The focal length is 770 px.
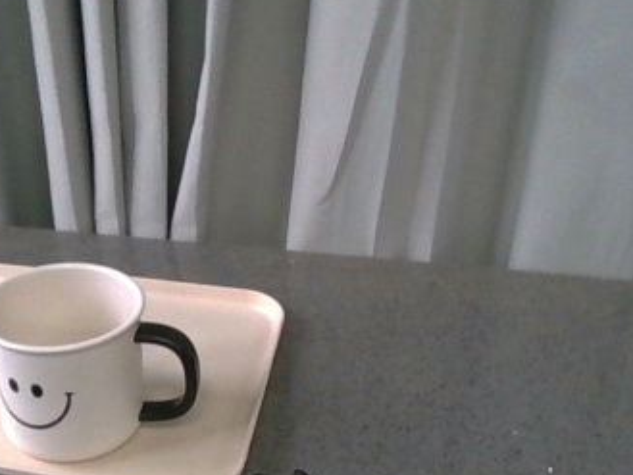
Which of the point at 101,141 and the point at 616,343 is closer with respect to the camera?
the point at 616,343

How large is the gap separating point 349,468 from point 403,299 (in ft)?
0.684

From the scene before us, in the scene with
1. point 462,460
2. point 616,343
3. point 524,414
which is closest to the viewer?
point 462,460

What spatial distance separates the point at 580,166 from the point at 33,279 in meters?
0.420

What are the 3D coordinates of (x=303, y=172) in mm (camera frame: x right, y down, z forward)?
(-13, -54, 658)

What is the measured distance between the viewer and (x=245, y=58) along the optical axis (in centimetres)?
63.6

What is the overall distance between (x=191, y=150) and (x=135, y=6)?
12.3 cm

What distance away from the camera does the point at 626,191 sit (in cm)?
62.7

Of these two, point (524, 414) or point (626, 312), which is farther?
point (626, 312)

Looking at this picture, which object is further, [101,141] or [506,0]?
[101,141]

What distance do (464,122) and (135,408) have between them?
1.151 feet

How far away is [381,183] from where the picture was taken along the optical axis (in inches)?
25.41

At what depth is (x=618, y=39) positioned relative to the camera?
57.6 centimetres

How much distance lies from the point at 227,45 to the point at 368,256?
8.53 inches

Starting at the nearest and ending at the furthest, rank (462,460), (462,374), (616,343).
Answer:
(462,460)
(462,374)
(616,343)

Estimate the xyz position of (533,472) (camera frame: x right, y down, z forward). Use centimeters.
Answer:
(12.7, 13.8, 45.5)

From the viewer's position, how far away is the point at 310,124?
63.5cm

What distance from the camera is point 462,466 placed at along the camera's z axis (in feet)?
1.493

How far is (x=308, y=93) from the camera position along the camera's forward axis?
0.625m

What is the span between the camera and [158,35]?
612 millimetres

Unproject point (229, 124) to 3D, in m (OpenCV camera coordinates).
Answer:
(-0.075, -0.096, 0.663)

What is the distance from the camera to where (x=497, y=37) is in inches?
23.94

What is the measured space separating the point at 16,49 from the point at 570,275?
515 millimetres
